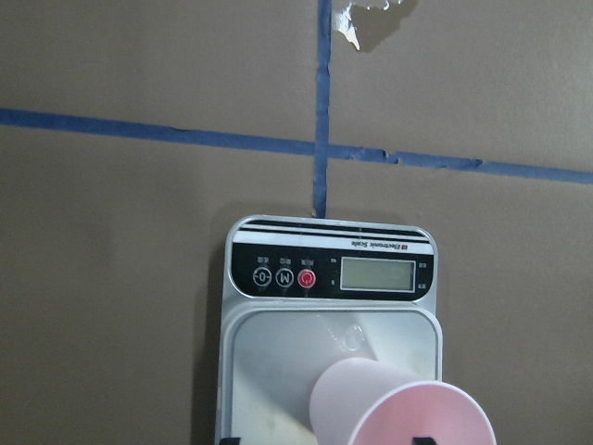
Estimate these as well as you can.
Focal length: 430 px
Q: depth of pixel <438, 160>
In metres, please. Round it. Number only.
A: 0.33
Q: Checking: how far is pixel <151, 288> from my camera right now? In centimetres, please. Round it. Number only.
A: 28
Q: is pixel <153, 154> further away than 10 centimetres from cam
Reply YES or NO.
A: YES
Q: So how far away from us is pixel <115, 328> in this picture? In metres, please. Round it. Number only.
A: 0.27
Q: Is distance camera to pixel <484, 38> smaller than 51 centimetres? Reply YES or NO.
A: YES
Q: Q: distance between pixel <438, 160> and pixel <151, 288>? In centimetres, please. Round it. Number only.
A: 23
